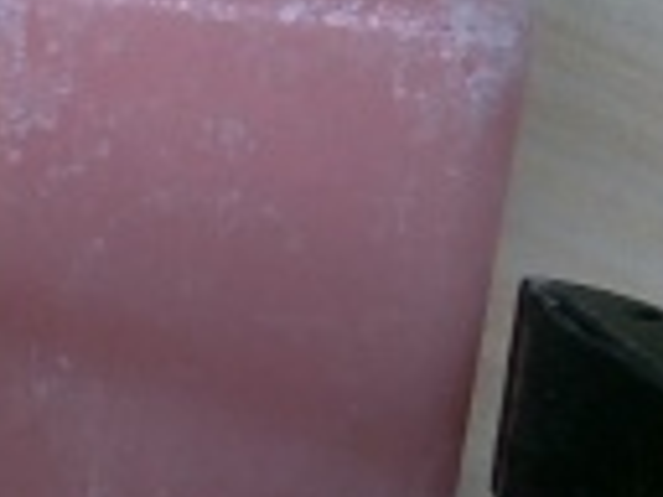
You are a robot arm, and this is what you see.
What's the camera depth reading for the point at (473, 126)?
8.1 centimetres

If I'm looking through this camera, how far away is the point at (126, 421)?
8.1 centimetres

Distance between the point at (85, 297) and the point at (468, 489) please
7.2 centimetres

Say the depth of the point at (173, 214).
7.8 centimetres

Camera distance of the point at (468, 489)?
13.7 centimetres

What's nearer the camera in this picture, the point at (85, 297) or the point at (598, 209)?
the point at (85, 297)

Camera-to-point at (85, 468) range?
8.1 centimetres

